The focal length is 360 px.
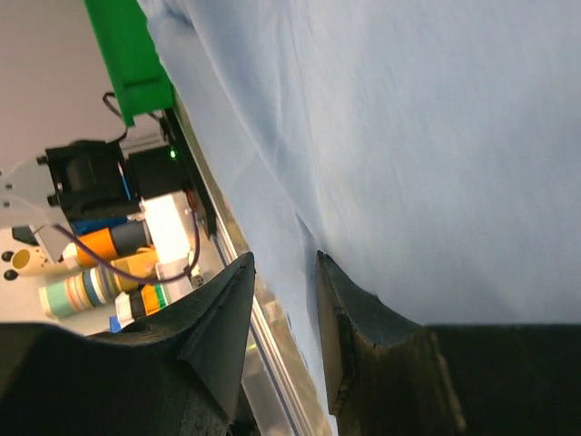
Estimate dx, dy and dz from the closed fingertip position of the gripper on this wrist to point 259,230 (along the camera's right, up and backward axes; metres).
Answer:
(-0.018, 0.010, -0.063)

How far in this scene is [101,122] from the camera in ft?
2.311

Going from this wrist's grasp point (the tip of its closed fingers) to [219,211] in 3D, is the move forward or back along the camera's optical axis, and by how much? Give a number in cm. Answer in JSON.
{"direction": "forward", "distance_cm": 22.0}

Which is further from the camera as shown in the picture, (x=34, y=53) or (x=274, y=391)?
(x=34, y=53)

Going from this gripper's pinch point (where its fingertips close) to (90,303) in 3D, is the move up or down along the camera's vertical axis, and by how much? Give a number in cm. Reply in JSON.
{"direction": "down", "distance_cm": 59.6}

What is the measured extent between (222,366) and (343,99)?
8.8 cm

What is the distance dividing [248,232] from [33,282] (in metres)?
2.912

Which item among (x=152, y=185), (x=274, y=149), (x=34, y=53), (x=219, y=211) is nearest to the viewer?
(x=274, y=149)

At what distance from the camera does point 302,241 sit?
0.175 meters

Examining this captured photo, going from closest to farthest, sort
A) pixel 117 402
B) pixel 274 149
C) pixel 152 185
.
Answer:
pixel 117 402 < pixel 274 149 < pixel 152 185

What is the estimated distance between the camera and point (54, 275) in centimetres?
254.8

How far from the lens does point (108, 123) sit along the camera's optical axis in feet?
2.344

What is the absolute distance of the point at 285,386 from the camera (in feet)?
1.110

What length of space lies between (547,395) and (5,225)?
0.474 metres

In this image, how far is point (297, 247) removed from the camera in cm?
18.1

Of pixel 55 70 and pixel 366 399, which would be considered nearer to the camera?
pixel 366 399

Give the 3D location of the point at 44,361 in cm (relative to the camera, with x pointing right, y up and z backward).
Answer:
(-2.5, -1.4, -3.5)

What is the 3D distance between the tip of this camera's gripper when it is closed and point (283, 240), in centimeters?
4.2

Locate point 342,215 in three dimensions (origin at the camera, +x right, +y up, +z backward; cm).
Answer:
(1.7, 0.0, -13.8)

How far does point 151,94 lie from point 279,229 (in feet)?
1.005

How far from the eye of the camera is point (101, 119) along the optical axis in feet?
2.298

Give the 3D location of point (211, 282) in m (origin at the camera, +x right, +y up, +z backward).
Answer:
(-0.026, -0.020, -0.107)

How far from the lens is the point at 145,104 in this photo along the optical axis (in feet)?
1.365

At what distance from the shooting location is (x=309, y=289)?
0.605 feet

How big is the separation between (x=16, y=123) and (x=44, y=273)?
92.71 inches

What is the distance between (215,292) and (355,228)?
0.059 metres
